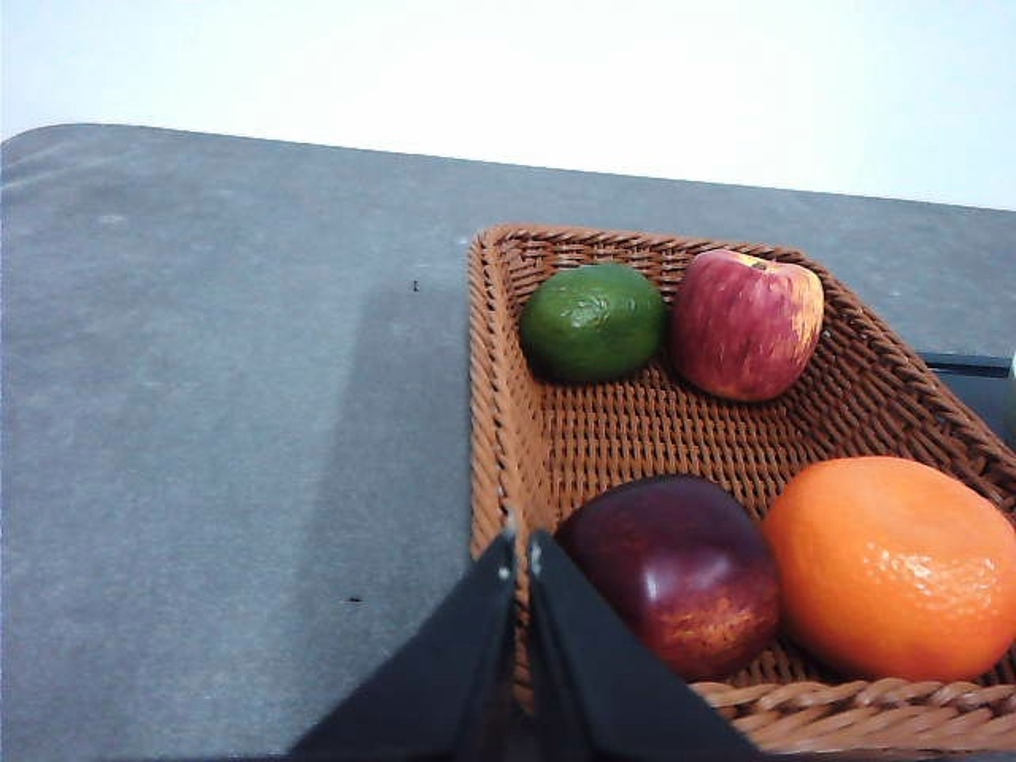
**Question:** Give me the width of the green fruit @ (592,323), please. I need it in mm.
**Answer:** 74 mm

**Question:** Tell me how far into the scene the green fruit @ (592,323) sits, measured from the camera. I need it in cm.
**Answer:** 33.4 cm

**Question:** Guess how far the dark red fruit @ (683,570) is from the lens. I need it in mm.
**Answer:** 192 mm

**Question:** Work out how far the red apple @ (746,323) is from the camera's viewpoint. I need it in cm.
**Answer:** 33.0 cm

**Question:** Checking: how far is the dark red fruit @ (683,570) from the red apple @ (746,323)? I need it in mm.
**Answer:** 168 mm

